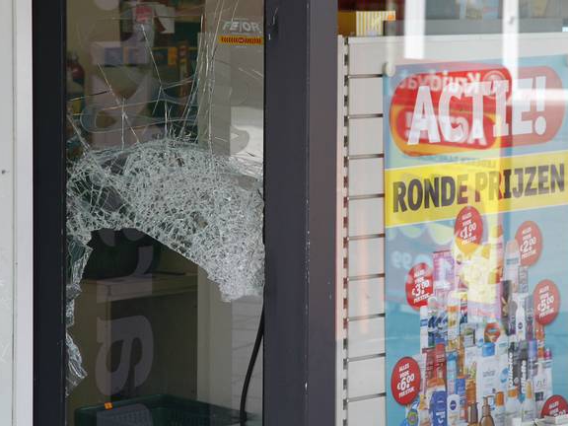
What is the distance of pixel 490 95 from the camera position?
286 cm

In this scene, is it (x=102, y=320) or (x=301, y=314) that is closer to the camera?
(x=301, y=314)

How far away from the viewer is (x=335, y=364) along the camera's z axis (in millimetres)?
2636

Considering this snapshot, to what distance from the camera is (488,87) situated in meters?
2.86

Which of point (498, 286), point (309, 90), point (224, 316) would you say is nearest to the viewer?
point (309, 90)

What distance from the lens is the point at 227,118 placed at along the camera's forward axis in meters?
2.43

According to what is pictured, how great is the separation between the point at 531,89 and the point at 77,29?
4.08 feet

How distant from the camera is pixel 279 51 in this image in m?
2.10

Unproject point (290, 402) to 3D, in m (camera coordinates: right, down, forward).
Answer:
(0.01, 0.38, 2.12)

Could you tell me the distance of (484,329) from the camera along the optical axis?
2894 mm

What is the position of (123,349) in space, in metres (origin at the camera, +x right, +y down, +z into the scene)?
(-0.39, 0.33, 2.62)

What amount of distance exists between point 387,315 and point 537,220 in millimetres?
563

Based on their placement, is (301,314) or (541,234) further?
(541,234)

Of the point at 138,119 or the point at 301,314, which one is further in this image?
the point at 138,119

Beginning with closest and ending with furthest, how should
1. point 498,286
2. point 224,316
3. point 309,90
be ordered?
point 309,90 < point 224,316 < point 498,286

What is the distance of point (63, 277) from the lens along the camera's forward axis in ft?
8.23

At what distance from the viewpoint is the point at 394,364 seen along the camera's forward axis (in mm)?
2744

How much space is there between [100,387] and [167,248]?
0.40 meters

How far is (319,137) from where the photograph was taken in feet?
6.77

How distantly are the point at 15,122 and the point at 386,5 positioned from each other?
38.0 inches

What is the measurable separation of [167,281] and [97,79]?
0.51m

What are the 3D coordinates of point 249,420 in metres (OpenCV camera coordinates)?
(-0.08, 0.46, 2.38)

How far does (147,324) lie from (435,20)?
42.6 inches
